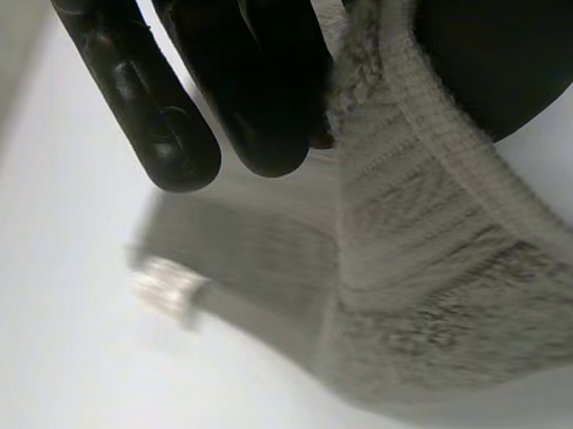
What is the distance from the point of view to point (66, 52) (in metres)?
0.68

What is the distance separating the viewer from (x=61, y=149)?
62.8 cm

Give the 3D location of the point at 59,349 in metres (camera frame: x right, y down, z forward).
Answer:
(-0.198, 0.118, 0.519)

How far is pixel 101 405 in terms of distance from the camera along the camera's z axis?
0.45 m

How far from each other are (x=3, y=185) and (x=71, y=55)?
0.17m

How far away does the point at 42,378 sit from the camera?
1.727 feet

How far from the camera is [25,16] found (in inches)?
27.53

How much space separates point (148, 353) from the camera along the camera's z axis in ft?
1.40

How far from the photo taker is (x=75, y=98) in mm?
641

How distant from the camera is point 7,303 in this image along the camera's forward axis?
0.61m

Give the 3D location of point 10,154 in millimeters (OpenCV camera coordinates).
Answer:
(-330, -73, 701)

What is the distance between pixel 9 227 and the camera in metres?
0.66

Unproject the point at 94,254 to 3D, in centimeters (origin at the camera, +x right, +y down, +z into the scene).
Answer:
(-17.2, 3.5, 52.5)
